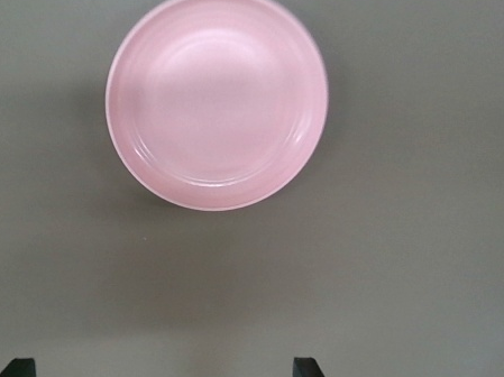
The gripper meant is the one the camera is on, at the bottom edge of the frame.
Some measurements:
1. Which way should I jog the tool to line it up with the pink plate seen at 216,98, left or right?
Right.
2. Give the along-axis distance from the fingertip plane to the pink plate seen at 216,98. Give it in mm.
Approx. 253 mm.
